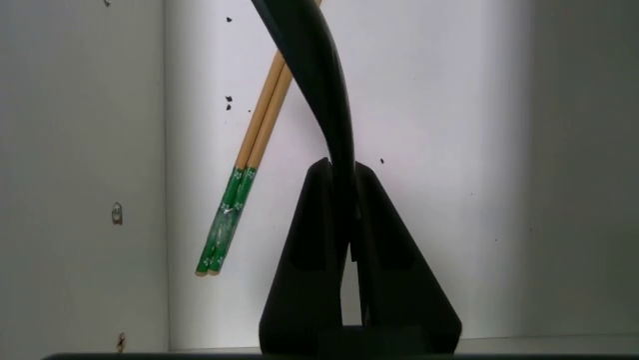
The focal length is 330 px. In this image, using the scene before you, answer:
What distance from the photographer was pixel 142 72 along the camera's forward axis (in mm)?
177

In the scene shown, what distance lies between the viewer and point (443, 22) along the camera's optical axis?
7.89 inches

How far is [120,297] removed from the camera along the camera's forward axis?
156mm

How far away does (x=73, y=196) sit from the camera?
12.4cm

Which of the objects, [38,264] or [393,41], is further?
[393,41]

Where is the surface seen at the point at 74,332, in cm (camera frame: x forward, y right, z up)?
(12.5, -9.4, -5.9)

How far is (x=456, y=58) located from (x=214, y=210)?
0.603 ft

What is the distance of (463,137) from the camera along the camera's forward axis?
0.206 meters

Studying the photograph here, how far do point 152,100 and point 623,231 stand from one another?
0.302m

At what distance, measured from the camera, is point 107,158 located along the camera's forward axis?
14.5cm

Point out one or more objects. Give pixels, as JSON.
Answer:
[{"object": "black spoon", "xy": [304, 60]}]

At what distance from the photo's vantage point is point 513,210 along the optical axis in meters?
0.207

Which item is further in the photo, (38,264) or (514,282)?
(514,282)

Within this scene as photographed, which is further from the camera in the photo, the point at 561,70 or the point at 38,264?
the point at 561,70

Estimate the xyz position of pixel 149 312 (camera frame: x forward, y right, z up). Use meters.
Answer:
(0.186, -0.097, -0.077)

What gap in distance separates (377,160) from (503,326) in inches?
5.43

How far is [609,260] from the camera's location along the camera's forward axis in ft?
0.678

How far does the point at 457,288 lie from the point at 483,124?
0.351 feet
